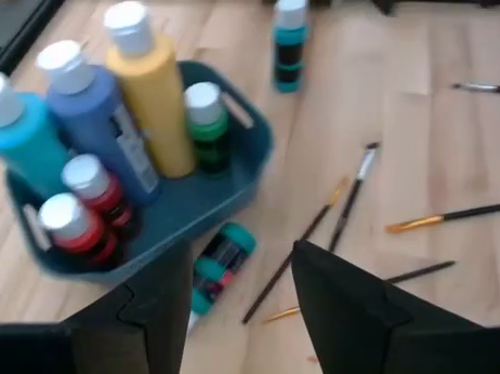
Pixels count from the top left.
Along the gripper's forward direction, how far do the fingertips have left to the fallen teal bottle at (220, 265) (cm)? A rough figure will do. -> 14
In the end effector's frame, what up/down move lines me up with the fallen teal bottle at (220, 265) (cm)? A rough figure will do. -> down 9
